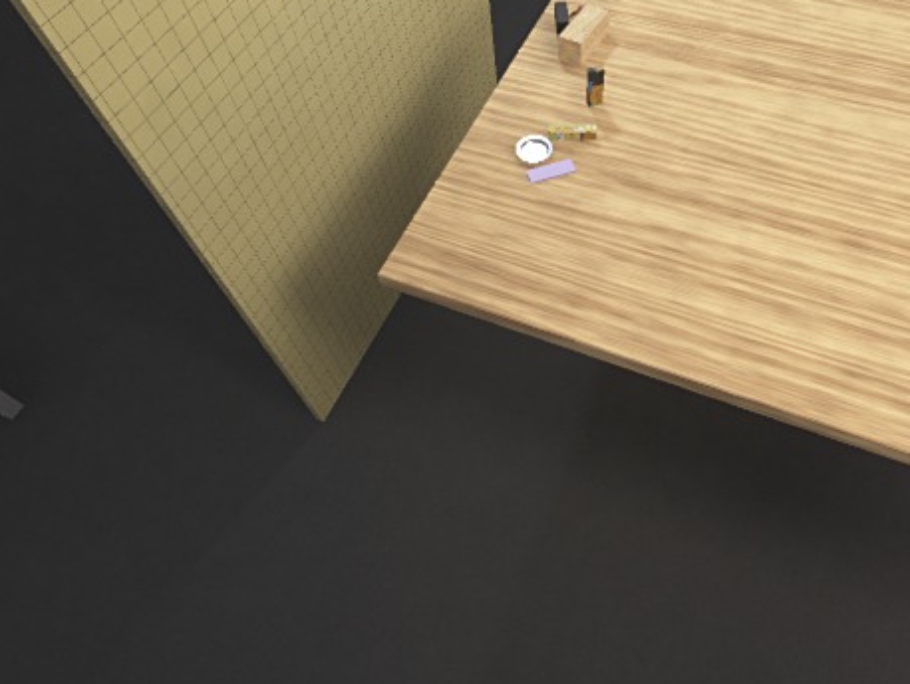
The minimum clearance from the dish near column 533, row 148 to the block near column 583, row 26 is 7.3 in.
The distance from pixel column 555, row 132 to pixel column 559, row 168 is 2.5 in.
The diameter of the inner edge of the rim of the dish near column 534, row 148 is 1.8 in.
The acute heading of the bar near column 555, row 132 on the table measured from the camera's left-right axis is 6 deg.
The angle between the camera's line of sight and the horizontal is 60 deg.
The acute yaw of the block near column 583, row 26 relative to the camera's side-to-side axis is 56 deg.
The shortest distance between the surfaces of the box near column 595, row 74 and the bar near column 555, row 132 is 2.2 in.
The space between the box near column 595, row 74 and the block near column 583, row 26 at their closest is 3.5 in.
